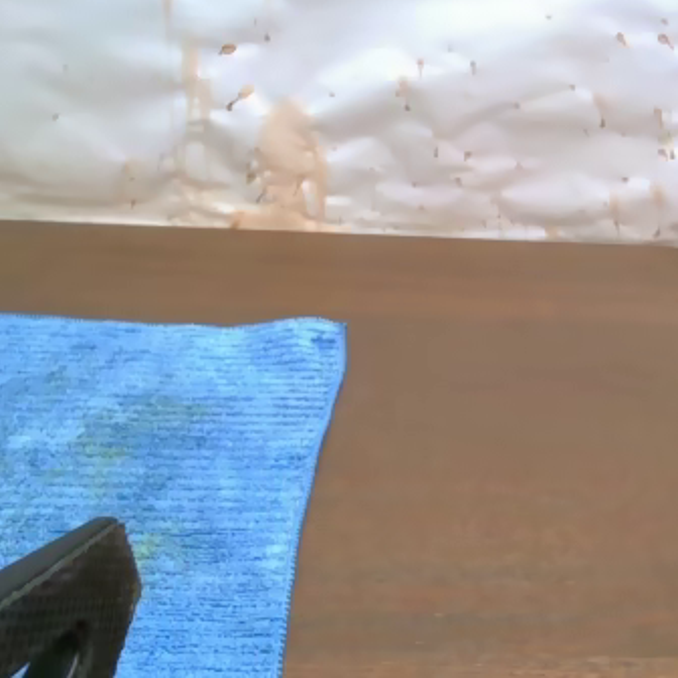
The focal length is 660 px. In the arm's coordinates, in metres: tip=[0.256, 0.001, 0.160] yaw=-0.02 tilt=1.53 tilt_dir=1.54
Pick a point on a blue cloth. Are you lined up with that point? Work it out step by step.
Blue cloth: pixel (19, 424)
Going straight down, the gripper lands: below the image
Offset right in the image ≈ -0.234 m
Offset up in the image ≈ 0.203 m
Image right, in the arm's axes = (cos(yaw), sin(yaw)) = (cos(-0.02), sin(-0.02)) = (1.000, -0.020)
Image up, in the arm's axes = (-sin(yaw), cos(yaw)) = (0.020, 1.000)
Move = offset right × image right + offset up × image up = -0.234 × (1.000, -0.020) + 0.203 × (0.020, 1.000) = (-0.230, 0.208) m
Goal = tip + move = (0.256, 0.001) + (-0.230, 0.208) = (0.026, 0.209) m
Length of the move = √((-0.230)² + 0.208²) = 0.310 m
Lined up (within 0.02 m)? 0.310 ≥ 0.02, so no
